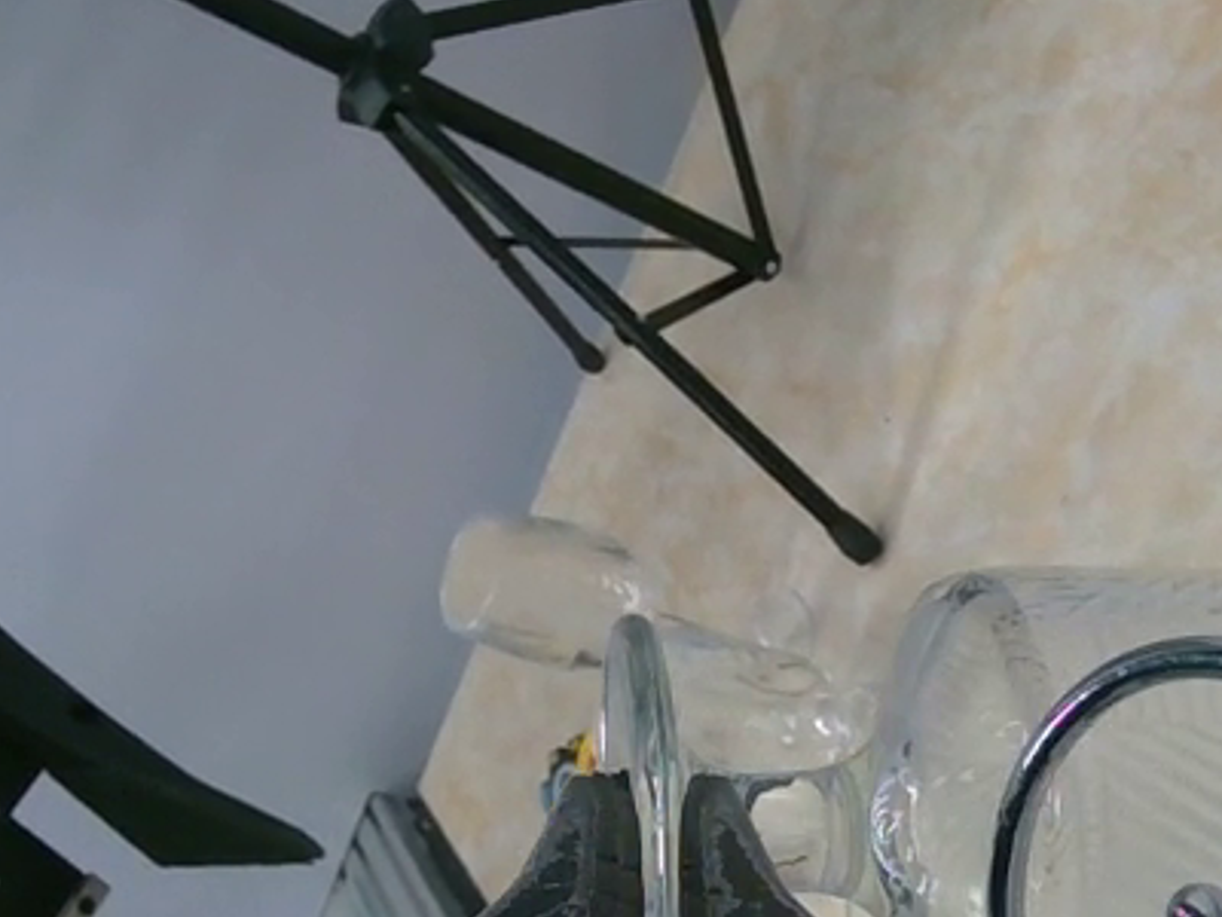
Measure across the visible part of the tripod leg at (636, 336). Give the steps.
True size ≈ 30.7 cm
Opposite edges: (395, 115), (878, 557)
Size in pixels = √((878 − 395)² + (557 − 115)²) = 655 px
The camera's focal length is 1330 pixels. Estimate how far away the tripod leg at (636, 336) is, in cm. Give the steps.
Depth = focal length × true size / size in pixels = 1330 × 30.7 / 655 = 62.3 cm
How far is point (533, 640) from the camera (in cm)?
61.1
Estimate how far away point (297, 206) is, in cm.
85.5
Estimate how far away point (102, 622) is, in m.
0.900
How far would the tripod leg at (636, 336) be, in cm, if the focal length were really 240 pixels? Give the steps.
Depth = focal length × true size / size in pixels = 240 × 30.7 / 655 = 11.2 cm
